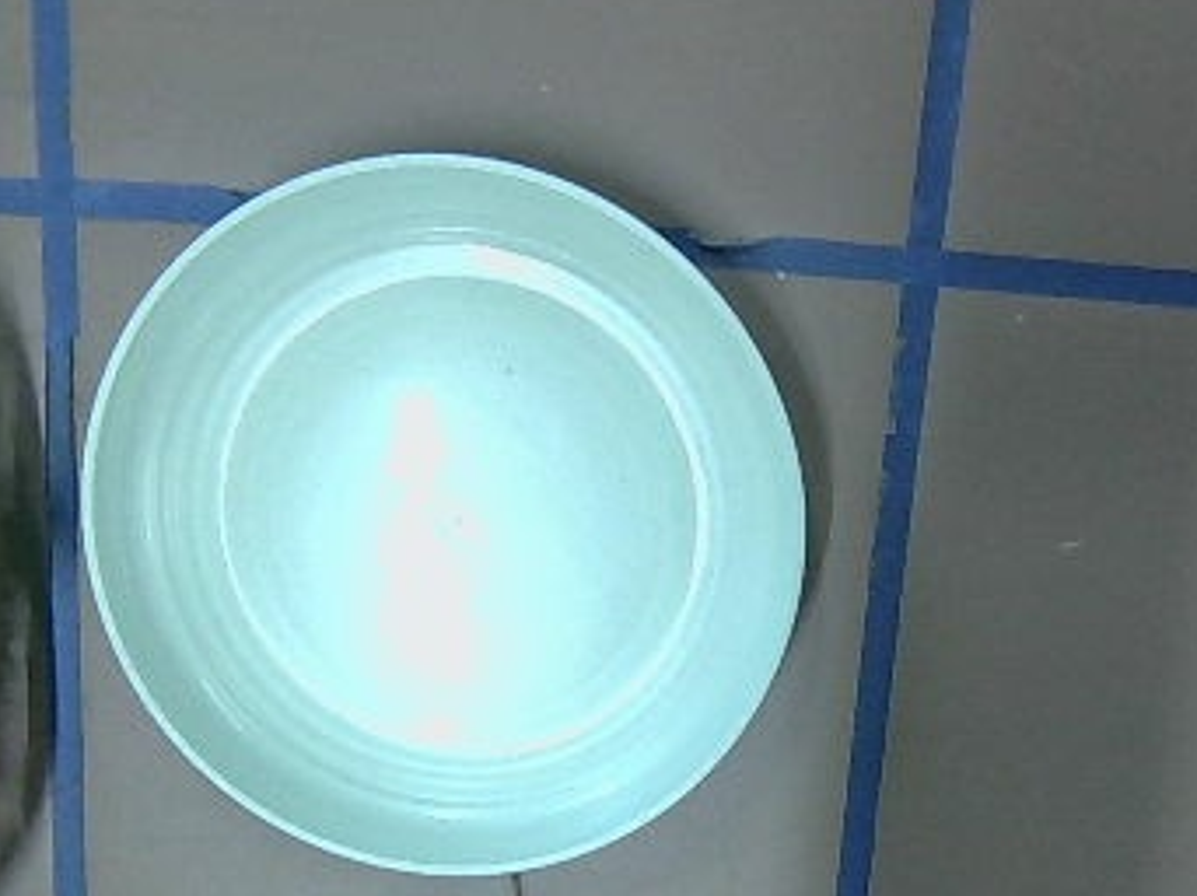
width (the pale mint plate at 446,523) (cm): 19.4
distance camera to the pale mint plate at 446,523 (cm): 46.1
